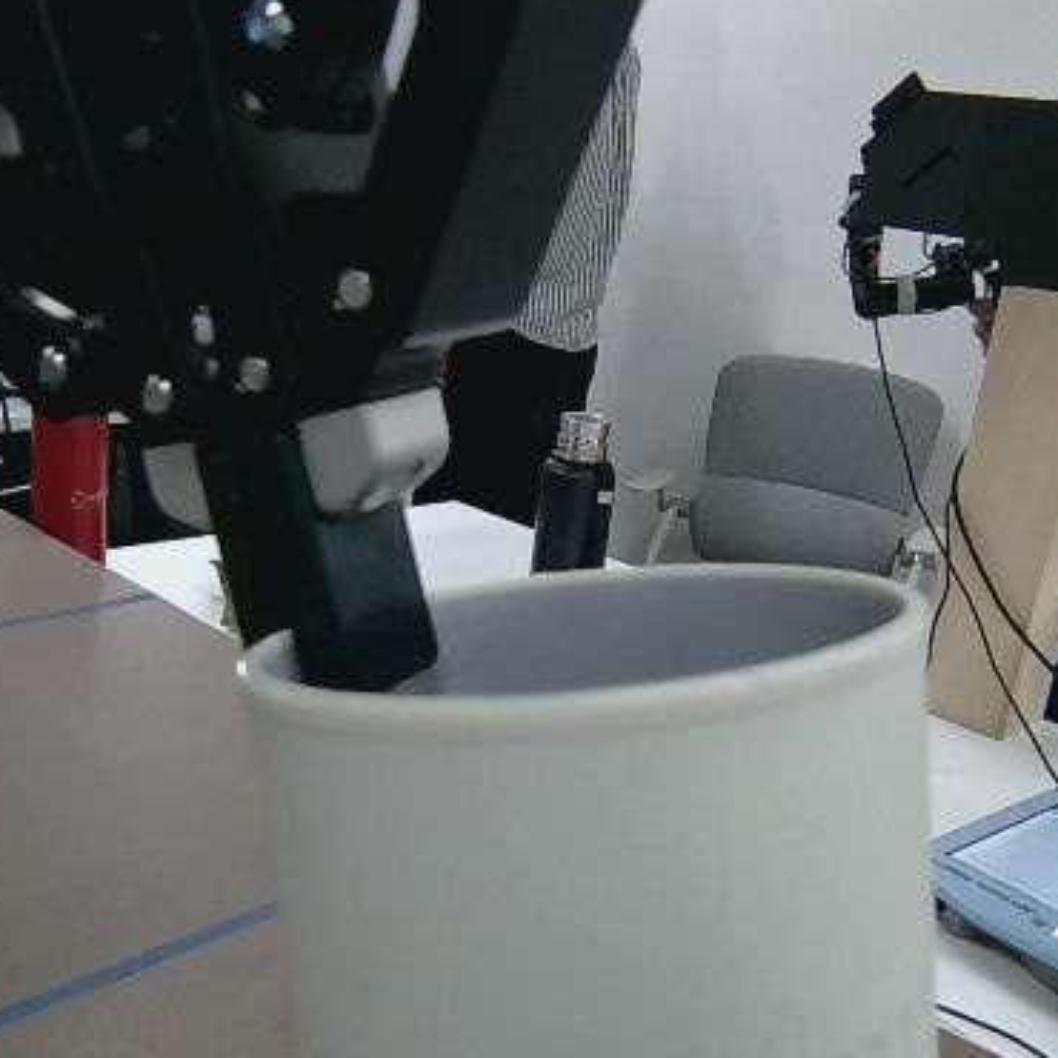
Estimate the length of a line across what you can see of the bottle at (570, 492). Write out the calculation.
True size ~ 6.7 cm
Endpoints: (542, 489), (613, 497)
Apparent size = sqrt((613 - 542)**2 + (497 - 489)**2) = 71 px
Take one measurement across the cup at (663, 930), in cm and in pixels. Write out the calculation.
True size ~ 7.2 cm
Endpoints: (291, 940), (931, 924)
Apparent size = sqrt((931 - 291)**2 + (940 - 924)**2) = 640 px
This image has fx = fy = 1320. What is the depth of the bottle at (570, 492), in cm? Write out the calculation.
Depth = focal length * true size / apparent size = 1320 * 6.7 / 71 = 124.6 cm
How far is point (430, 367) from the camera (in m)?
0.177
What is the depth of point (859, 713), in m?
0.134
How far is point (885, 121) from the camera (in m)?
1.180
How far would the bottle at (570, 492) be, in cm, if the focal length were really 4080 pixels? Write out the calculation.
Depth = focal length * true size / apparent size = 4080 * 6.7 / 71 = 385.0 cm
